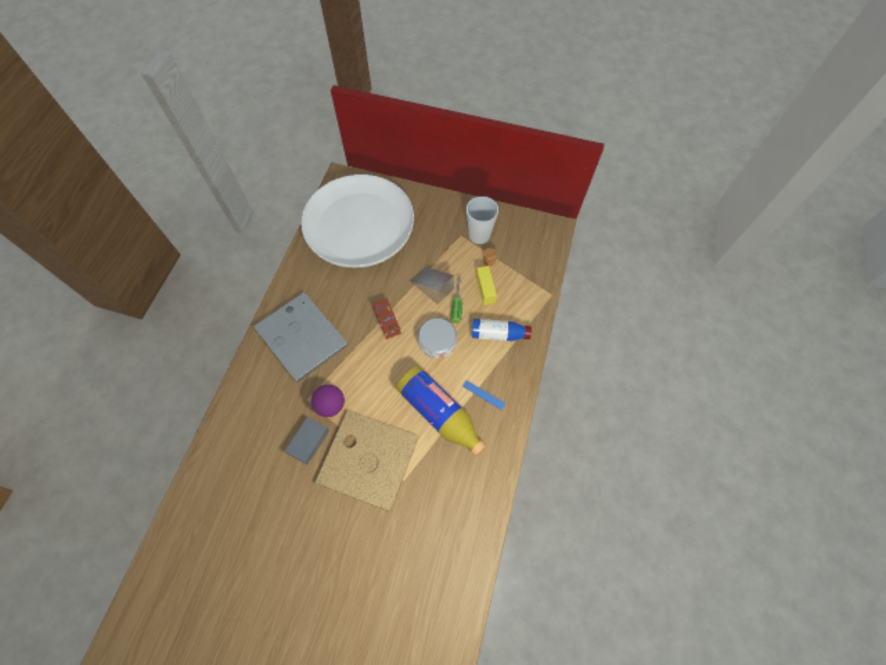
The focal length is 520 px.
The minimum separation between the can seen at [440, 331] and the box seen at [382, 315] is 3.9 cm.
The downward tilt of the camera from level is 65 degrees.
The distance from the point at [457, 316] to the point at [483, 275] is 11.6 cm.
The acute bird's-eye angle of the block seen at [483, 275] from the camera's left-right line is 79 degrees.
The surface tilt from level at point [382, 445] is 0 degrees.
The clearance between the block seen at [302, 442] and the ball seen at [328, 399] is 1.3 cm.
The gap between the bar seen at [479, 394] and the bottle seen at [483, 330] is 9.3 cm.
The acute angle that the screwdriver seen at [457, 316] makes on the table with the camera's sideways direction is 85 degrees.
